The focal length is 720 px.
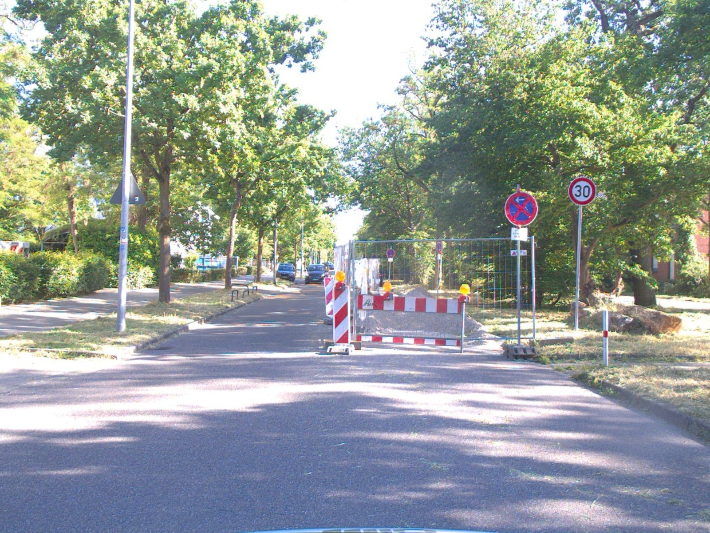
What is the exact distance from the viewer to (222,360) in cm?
1207

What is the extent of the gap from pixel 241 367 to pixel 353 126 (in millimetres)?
40702

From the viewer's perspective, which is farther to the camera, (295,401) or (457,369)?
(457,369)

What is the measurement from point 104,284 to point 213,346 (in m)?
18.2

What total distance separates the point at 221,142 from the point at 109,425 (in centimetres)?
1782

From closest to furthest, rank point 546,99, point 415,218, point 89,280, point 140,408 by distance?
point 140,408 < point 546,99 < point 89,280 < point 415,218

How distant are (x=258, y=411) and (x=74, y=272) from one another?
21.1 m

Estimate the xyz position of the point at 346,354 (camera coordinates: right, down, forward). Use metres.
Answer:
(-0.16, 1.49, 12.75)

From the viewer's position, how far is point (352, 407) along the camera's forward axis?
785cm

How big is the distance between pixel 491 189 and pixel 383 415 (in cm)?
1941

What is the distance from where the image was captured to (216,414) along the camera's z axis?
7.65m

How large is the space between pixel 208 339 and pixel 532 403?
30.5ft

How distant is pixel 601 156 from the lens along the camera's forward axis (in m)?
19.6

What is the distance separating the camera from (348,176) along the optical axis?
56261 mm

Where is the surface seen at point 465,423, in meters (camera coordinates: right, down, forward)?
(1.10, 1.49, 7.15)

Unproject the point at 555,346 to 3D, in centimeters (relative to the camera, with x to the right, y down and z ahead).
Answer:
(365, 139, 1315)

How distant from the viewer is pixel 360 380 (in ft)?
31.9

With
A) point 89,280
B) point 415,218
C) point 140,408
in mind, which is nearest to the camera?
point 140,408

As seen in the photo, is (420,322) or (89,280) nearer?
(420,322)

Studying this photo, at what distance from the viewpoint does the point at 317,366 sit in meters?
11.2

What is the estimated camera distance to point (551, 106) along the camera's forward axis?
2018cm

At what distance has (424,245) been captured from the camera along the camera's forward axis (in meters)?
50.4

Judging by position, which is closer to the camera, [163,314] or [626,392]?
[626,392]
